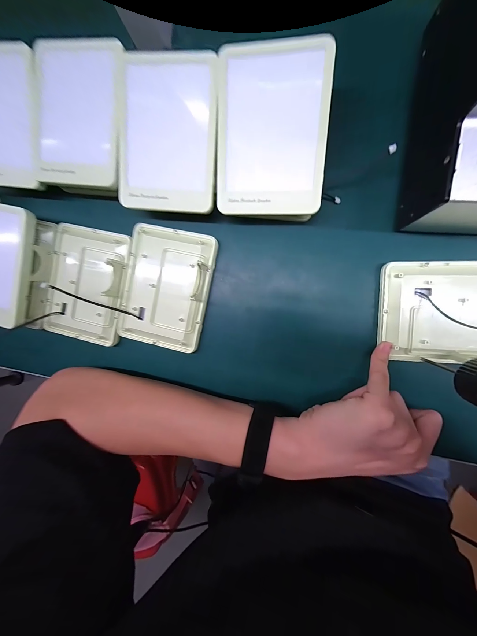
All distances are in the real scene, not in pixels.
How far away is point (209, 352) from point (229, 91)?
0.259 meters

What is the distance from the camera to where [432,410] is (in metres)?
0.236

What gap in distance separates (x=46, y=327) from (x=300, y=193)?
1.098ft

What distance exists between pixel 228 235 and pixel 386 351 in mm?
206

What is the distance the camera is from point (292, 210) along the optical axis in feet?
0.767

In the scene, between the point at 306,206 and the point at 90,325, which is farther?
the point at 90,325

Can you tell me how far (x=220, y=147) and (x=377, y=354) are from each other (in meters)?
0.253

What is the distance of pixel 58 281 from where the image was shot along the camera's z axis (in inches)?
11.57

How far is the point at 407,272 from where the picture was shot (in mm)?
239

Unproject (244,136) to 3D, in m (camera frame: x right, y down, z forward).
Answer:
(0.005, -0.172, 0.231)

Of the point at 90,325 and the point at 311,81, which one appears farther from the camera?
the point at 90,325

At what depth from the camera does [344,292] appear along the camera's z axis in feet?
0.862

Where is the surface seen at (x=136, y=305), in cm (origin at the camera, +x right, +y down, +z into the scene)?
(-11.8, -1.4, 28.2)

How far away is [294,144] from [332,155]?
0.181 feet

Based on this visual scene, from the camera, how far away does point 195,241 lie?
0.269 meters

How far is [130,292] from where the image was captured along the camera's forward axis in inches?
11.31

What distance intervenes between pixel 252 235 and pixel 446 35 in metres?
0.224

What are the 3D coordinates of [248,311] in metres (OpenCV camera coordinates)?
(0.012, -0.007, 0.277)

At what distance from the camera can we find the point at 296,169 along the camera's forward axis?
22.9 centimetres

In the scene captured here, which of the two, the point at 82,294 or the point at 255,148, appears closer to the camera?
the point at 255,148

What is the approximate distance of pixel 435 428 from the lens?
0.226m
